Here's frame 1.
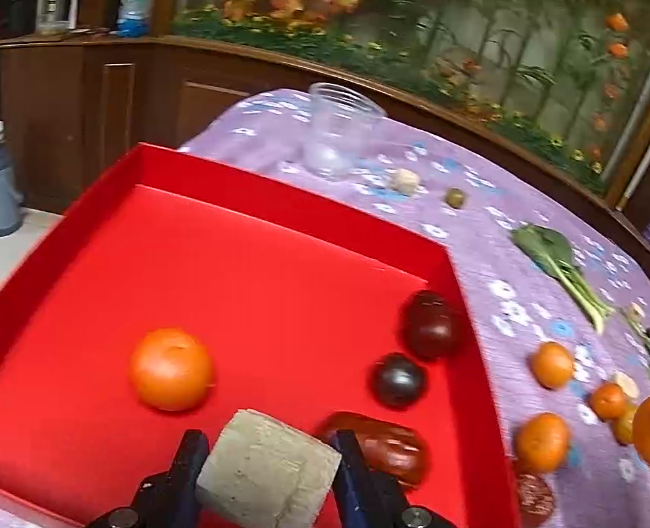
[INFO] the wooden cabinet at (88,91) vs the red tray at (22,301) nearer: The red tray
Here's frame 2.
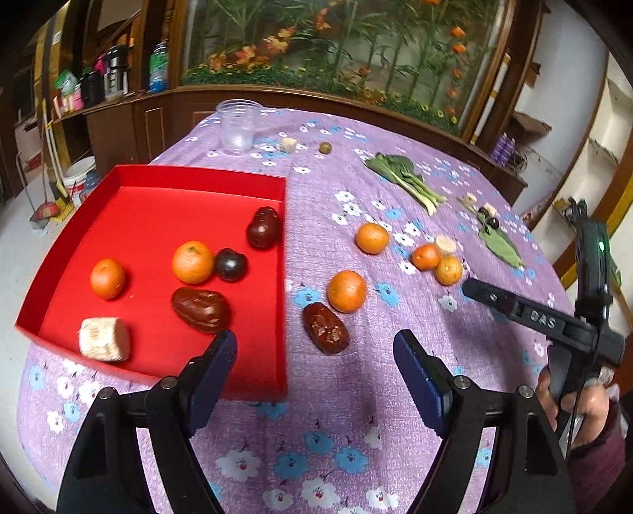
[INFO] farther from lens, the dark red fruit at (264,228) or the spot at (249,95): The spot at (249,95)
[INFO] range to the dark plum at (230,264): 19 cm
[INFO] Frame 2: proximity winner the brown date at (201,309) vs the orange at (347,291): The brown date
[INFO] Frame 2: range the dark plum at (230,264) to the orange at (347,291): 10 cm
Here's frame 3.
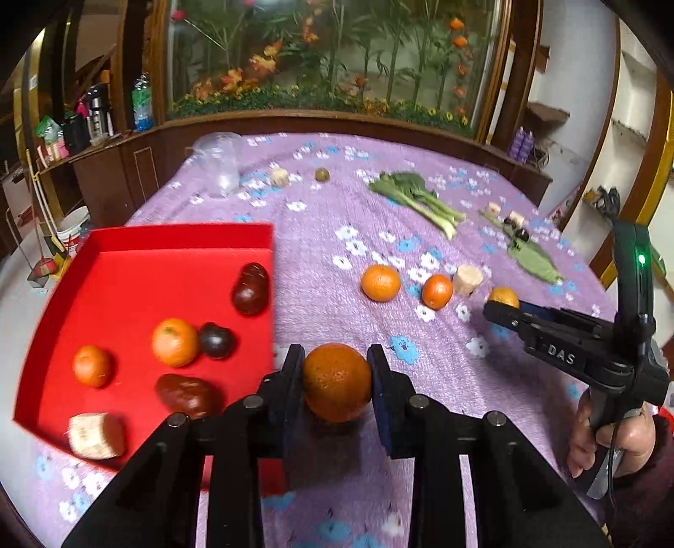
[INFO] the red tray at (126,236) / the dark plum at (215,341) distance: 18 cm
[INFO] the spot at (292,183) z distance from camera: 40 cm
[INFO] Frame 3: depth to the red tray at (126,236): 22 cm
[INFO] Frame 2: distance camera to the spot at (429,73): 98 cm
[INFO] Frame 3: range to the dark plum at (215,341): 17 cm
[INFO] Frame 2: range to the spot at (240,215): 26 cm
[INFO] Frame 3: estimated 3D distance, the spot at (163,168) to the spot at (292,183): 122 cm
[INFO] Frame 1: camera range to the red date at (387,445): 15 cm
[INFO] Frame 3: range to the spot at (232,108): 99 cm
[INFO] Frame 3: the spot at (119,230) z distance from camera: 21 cm
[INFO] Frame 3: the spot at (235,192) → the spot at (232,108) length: 103 cm
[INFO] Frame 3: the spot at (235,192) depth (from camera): 36 cm
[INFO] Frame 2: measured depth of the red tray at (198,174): 25 cm
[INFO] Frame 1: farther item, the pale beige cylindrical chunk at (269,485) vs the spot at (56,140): The spot at (56,140)
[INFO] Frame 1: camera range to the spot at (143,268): 21 cm
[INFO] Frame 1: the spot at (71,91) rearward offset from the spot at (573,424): 85 cm
